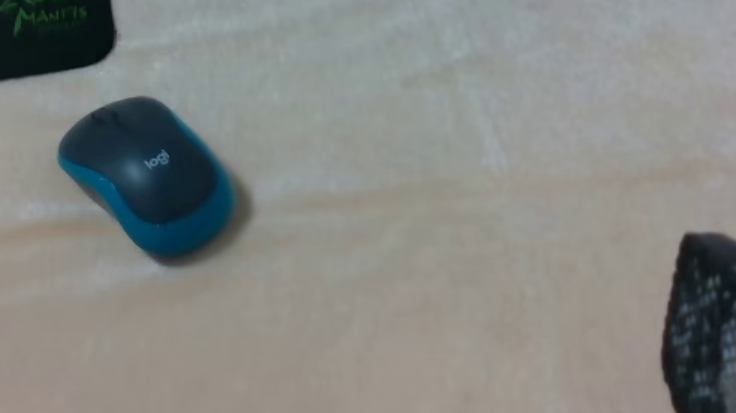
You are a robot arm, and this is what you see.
### the mouse, width
5.1 centimeters

